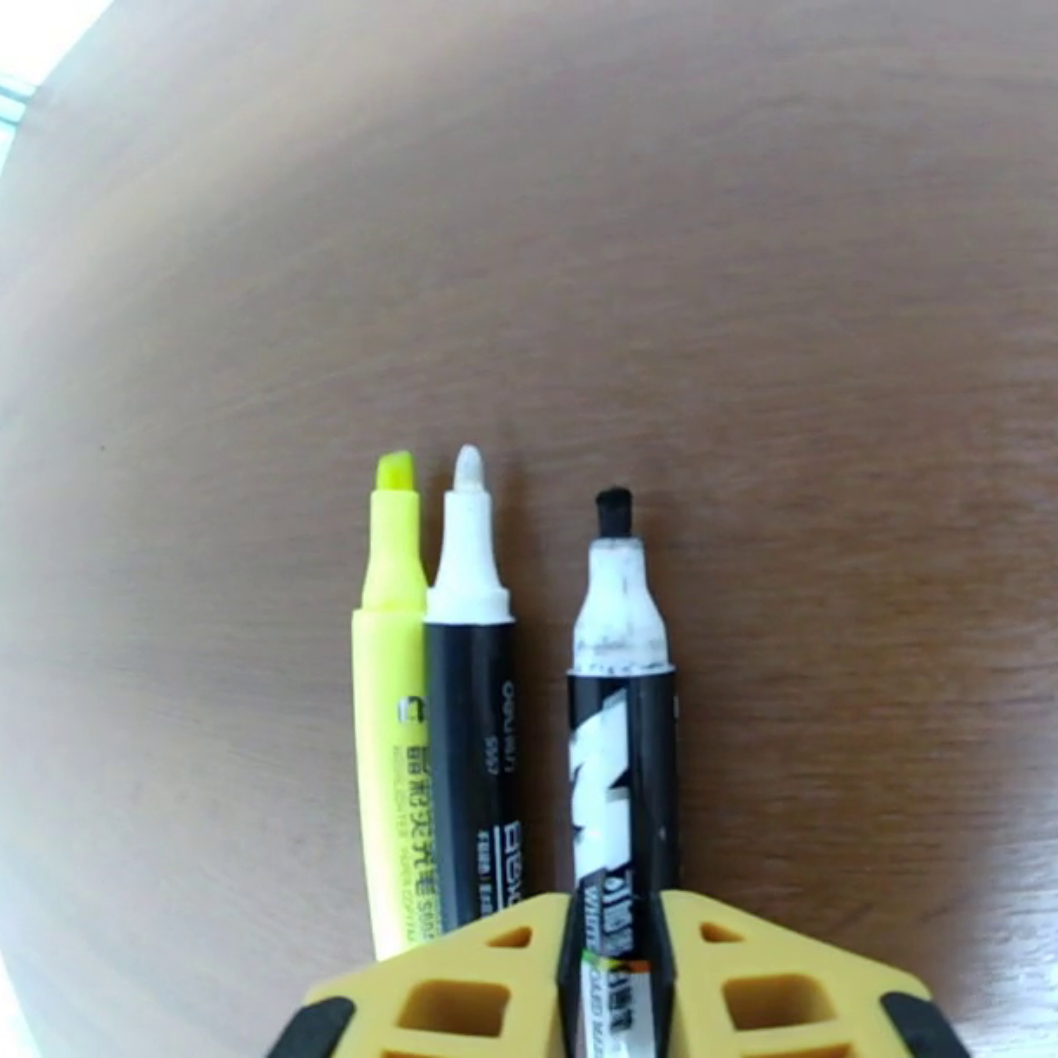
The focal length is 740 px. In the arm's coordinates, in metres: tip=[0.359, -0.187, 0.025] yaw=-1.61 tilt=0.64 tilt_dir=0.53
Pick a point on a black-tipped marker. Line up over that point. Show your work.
Black-tipped marker: at (622, 695)
Where the gripper would land: (641, 912)
Offset right in the image ≈ -0.002 m
Offset up in the image ≈ 0.030 m
Image right, in the arm's axes = (cos(yaw), sin(yaw)) = (cos(-1.61), sin(-1.61)) = (-0.039, -0.999)
Image up, in the arm's axes = (-sin(yaw), cos(yaw)) = (0.999, -0.039)
Move = offset right × image right + offset up × image up = -0.002 × (-0.039, -0.999) + 0.030 × (0.999, -0.039) = (0.030, 0.001) m
Target = tip + move = (0.359, -0.187) + (0.030, 0.001) = (0.389, -0.186) m
Length of the move = √(0.030² + 0.001²) = 0.030 m
Already lined up (within 0.02 m)? 0.030 ≥ 0.02, so no
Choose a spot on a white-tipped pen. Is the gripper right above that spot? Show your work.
White-tipped pen: at (472, 695)
Where the gripper would land: (641, 912)
Offset right in the image ≈ -0.027 m
Offset up in the image ≈ 0.028 m
Image right, in the arm's axes = (cos(yaw), sin(yaw)) = (cos(-1.61), sin(-1.61)) = (-0.039, -0.999)
Image up, in the arm's axes = (-sin(yaw), cos(yaw)) = (0.999, -0.039)
Move = offset right × image right + offset up × image up = -0.027 × (-0.039, -0.999) + 0.028 × (0.999, -0.039) = (0.029, 0.026) m
Target = tip + move = (0.359, -0.187) + (0.029, 0.026) = (0.388, -0.161) m
Length of the move = √(0.029² + 0.026²) = 0.039 m
Lined up (within 0.02 m)? 0.039 ≥ 0.02, so no
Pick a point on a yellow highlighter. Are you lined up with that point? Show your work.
Yellow highlighter: at (388, 695)
Where the gripper would land: (641, 912)
Offset right in the image ≈ -0.042 m
Offset up in the image ≈ 0.026 m
Image right, in the arm's axes = (cos(yaw), sin(yaw)) = (cos(-1.61), sin(-1.61)) = (-0.039, -0.999)
Image up, in the arm's axes = (-sin(yaw), cos(yaw)) = (0.999, -0.039)
Move = offset right × image right + offset up × image up = -0.042 × (-0.039, -0.999) + 0.026 × (0.999, -0.039) = (0.028, 0.041) m
Target = tip + move = (0.359, -0.187) + (0.028, 0.041) = (0.387, -0.146) m
Length of the move = √(0.028² + 0.041²) = 0.050 m
Lined up (within 0.02 m)? 0.050 ≥ 0.02, so no
